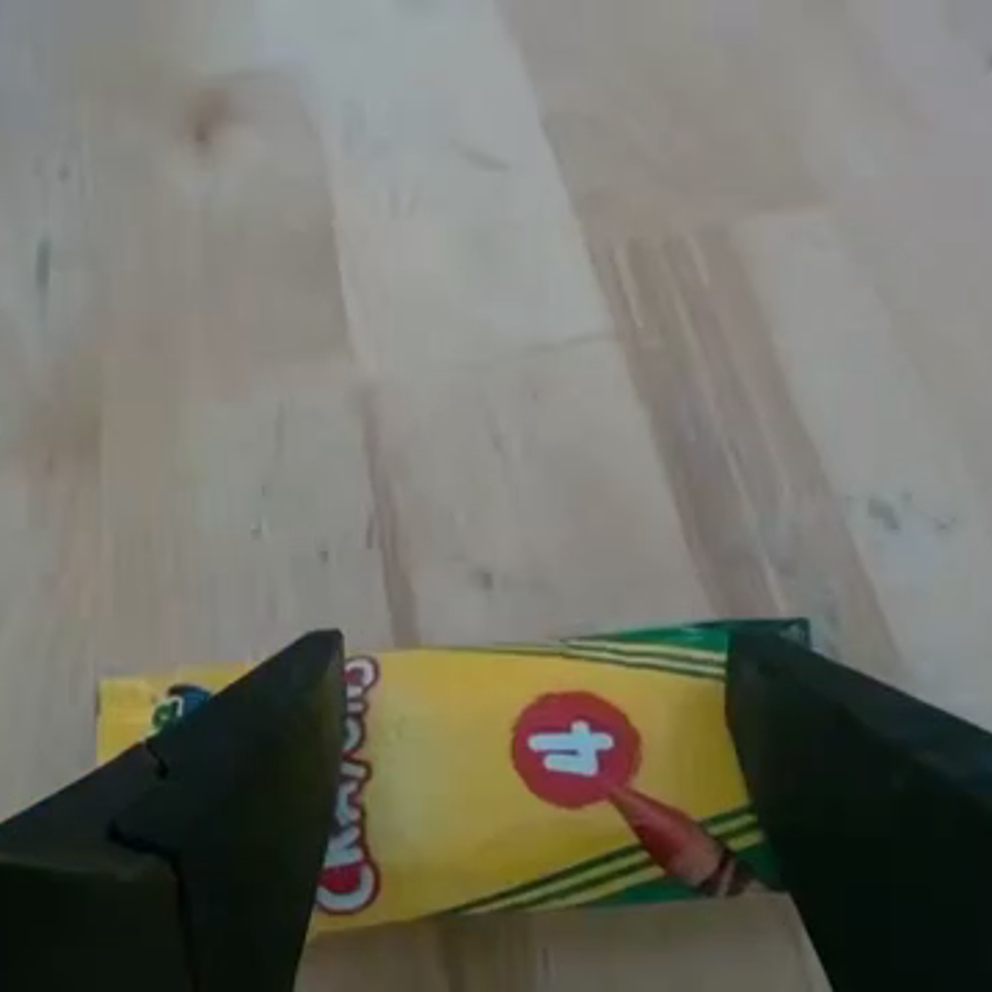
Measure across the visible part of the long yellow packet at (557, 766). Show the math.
Physical span ≈ 3.0 cm
Edge pixels: (547, 643), (570, 906)
Apparent span = √((570 - 547)² + (906 - 643)²) = 264 px
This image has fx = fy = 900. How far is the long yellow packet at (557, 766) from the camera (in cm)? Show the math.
Distance = focal length × physical span / apparent span = 900 × 3.0 / 264 = 10.2 cm
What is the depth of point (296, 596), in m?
0.139
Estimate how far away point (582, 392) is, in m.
0.153
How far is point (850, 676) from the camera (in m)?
0.090
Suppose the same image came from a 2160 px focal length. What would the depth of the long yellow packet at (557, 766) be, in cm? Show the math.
Distance = focal length × physical span / apparent span = 2160 × 3.0 / 264 = 24.5 cm
